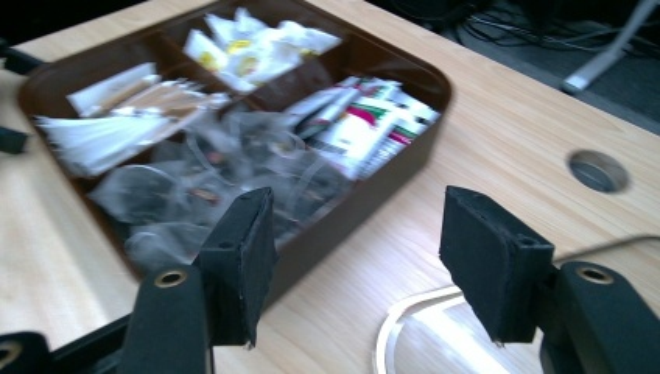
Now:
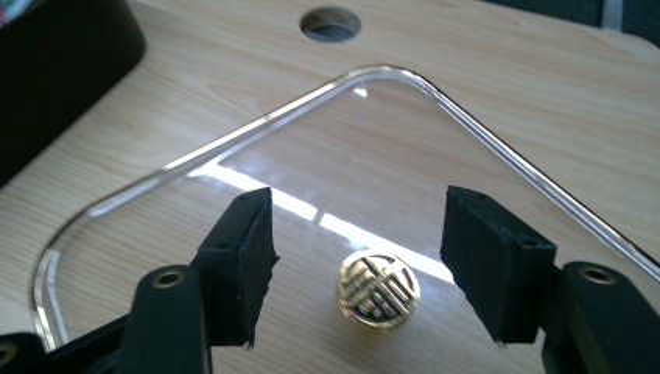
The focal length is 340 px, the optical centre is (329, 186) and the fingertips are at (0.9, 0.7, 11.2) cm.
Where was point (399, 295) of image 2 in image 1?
out of view
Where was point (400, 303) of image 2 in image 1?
out of view
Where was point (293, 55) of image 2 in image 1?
[563, 194]
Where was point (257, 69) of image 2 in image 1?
[531, 200]
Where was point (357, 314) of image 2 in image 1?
out of view
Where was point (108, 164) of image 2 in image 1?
[413, 258]
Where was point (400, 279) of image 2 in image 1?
out of view
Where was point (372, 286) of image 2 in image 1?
out of view
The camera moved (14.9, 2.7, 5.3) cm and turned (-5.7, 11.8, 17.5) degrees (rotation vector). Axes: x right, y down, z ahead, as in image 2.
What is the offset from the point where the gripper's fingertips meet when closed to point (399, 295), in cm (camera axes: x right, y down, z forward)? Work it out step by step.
Match in image 1: out of view, so can't triangulate
Depth by eye ~ 14.2 cm
Right of the camera = (x - centre x) * depth / focal length = (399 - 329) * 14.2 / 340 = 2.9 cm
Down from the camera = (y - centre y) * depth / focal length = (295 - 186) * 14.2 / 340 = 4.6 cm
From the fingertips = (right, down, depth) - fingertips = (2.9, 4.6, 14.2) - (0.9, 0.7, 11.2) = (2.0, 3.9, 3.0) cm
Between the fingers? no
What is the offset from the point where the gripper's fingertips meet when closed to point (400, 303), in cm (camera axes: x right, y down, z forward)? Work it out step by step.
Match in image 1: out of view, so can't triangulate
Depth by eye ~ 14.1 cm
Right of the camera = (x - centre x) * depth / focal length = (400 - 329) * 14.1 / 340 = 2.9 cm
Down from the camera = (y - centre y) * depth / focal length = (303 - 186) * 14.1 / 340 = 4.9 cm
From the fingertips = (right, down, depth) - fingertips = (2.9, 4.9, 14.1) - (0.9, 0.7, 11.2) = (2.0, 4.2, 2.9) cm
Between the fingers? no
